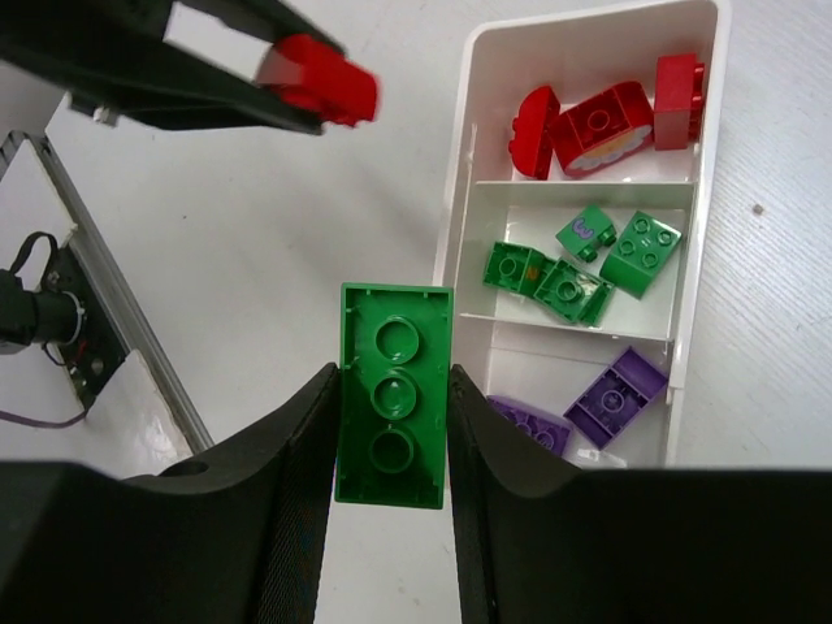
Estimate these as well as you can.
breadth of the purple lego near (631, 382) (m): 0.030
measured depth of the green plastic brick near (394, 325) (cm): 14.5
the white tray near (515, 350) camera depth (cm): 38.0
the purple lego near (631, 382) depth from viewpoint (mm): 305
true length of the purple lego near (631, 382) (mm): 60
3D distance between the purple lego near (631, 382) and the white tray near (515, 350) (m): 0.095
